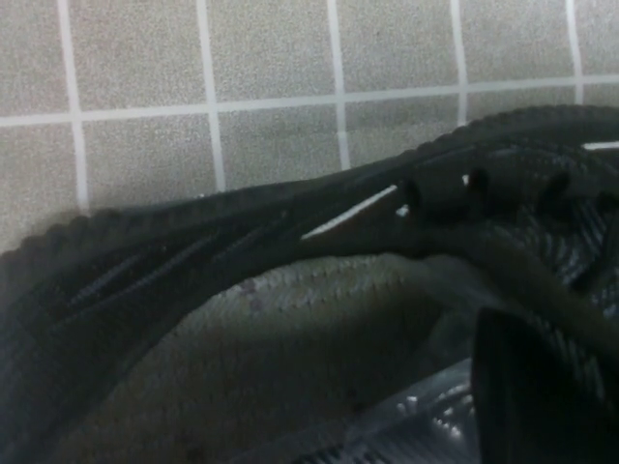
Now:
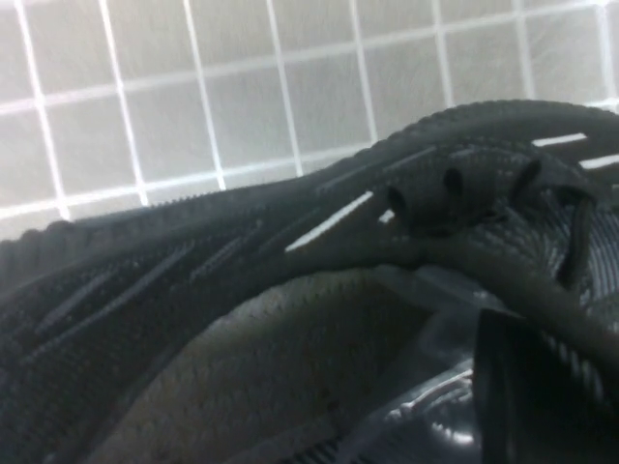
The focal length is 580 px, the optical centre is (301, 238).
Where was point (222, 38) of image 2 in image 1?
out of view
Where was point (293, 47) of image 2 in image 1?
out of view
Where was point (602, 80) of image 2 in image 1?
out of view
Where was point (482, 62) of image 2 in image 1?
out of view
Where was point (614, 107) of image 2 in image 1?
out of view
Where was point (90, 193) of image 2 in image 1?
out of view
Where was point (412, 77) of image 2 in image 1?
out of view
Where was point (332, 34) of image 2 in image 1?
out of view
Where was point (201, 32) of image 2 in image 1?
out of view
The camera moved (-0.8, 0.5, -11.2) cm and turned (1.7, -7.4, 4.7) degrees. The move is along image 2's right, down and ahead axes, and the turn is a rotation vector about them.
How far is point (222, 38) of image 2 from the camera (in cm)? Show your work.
Same point in image 1: out of view, so can't triangulate
Depth ≈ 29.2 cm
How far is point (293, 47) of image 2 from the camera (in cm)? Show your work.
Same point in image 1: out of view, so can't triangulate
Depth ≈ 29.3 cm
